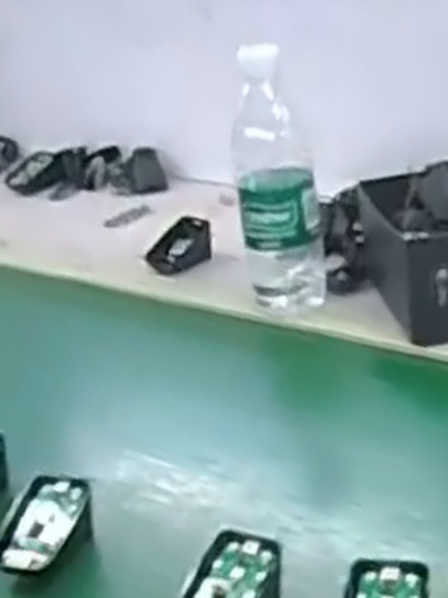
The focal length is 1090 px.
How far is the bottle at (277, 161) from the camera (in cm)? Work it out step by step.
Opposite edges: (255, 44), (291, 310)
True size ≈ 23.0 cm
Size in pixels = √((291 − 255)² + (310 − 44)²) = 268 px
Depth = focal length × true size / size in pixels = 1090 × 23.0 / 268 = 93.5 cm
